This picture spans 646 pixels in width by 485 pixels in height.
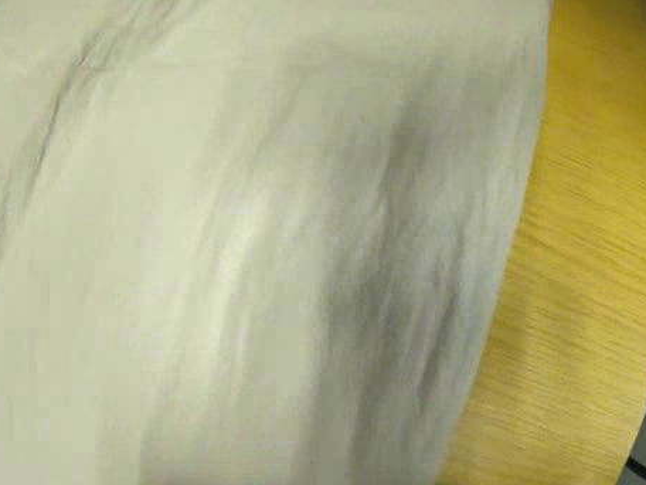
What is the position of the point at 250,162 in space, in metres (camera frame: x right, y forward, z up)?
(-0.024, 0.146, 0.030)

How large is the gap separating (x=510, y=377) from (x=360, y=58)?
5.22 inches

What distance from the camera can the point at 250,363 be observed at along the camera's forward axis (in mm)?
130

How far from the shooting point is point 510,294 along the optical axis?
0.126m

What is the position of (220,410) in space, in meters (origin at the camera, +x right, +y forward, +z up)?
(-0.033, 0.127, -0.057)

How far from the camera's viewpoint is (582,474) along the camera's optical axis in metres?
0.107

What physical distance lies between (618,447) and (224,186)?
0.160m

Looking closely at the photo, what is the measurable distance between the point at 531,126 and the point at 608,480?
0.136 meters

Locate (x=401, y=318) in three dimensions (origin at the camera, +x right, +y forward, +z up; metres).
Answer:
(0.023, 0.128, -0.025)

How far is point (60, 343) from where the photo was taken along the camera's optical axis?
0.140 m

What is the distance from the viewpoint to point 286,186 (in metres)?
0.143

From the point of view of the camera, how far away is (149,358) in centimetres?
13.4

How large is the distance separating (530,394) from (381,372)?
0.046 metres

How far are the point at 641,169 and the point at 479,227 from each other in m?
0.068

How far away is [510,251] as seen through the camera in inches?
5.07

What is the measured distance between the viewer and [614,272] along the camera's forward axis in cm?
12.2

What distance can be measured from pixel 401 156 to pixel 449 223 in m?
0.029

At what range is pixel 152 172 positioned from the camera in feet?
0.501
